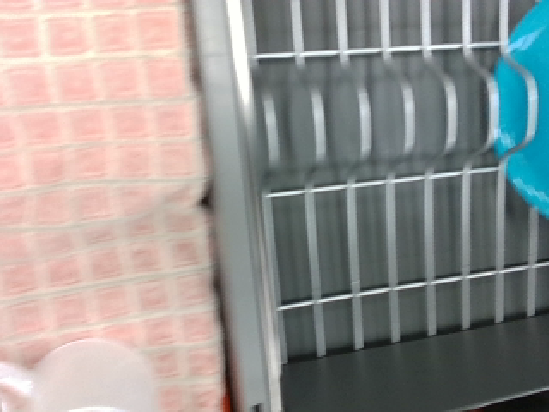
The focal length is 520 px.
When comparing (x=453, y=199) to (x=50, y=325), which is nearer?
(x=50, y=325)

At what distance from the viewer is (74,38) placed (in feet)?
0.861

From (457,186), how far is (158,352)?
0.820ft

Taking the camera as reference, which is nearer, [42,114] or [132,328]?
[42,114]

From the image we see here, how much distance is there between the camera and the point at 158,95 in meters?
0.273

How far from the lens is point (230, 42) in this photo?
0.260 meters

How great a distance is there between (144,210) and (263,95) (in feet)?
0.401

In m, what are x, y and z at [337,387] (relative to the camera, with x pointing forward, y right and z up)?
(0.346, 0.035, -0.120)

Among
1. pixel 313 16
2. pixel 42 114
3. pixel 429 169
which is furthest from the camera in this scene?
pixel 429 169

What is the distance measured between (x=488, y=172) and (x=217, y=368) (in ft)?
0.822

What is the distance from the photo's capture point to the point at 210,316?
309mm

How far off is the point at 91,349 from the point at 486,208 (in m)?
0.302

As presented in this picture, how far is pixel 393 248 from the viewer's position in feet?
1.332

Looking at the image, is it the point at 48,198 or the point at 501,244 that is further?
the point at 501,244

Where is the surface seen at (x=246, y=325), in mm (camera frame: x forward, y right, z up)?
(295, -21, -68)

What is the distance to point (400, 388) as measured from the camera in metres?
0.342

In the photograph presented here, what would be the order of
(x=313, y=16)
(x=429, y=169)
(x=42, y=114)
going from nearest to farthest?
(x=42, y=114), (x=313, y=16), (x=429, y=169)

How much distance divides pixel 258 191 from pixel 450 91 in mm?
194

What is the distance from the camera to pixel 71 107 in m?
0.272

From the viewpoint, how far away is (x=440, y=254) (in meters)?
0.413

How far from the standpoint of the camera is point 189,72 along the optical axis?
0.891ft

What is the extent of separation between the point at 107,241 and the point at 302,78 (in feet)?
0.557

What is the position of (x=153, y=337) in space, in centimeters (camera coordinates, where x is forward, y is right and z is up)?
(30.6, -7.6, -7.7)
